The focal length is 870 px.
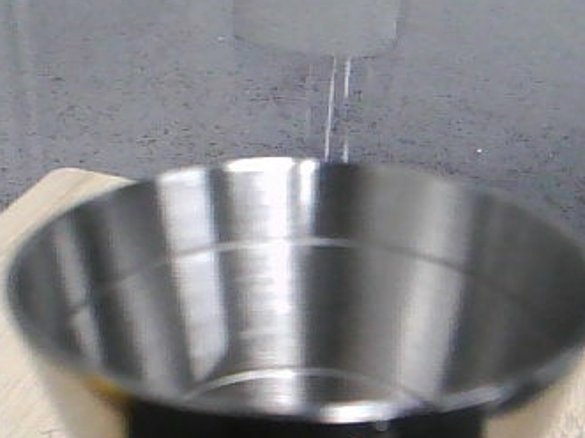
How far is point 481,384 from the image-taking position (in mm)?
101

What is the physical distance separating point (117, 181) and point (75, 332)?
0.251 meters

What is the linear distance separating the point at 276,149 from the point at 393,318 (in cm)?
29.6

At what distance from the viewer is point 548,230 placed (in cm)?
9.6

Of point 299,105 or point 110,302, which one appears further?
point 299,105

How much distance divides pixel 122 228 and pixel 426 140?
340 millimetres

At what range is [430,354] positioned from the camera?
11.1 cm

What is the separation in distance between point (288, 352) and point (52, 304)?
1.54 inches

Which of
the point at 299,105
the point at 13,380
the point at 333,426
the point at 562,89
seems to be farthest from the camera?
the point at 562,89

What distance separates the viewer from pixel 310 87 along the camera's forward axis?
0.475 meters

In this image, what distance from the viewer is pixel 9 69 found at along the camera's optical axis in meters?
0.463

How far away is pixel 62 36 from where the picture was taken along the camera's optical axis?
514 mm

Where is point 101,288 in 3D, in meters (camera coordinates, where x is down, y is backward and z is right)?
(0.008, -0.099, -0.022)

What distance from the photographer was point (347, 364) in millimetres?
117

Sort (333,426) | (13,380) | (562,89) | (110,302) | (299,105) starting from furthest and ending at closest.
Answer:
(562,89) → (299,105) → (13,380) → (110,302) → (333,426)

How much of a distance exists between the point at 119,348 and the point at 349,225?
0.111 ft

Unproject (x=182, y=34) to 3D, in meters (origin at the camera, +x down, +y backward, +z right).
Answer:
(-0.111, -0.532, -0.066)

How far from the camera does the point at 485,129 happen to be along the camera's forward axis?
444 mm

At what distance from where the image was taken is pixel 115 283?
101 mm

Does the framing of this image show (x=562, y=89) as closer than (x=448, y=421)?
No

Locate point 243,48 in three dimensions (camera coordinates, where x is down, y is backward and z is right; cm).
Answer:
(-10.0, -51.9, -2.9)
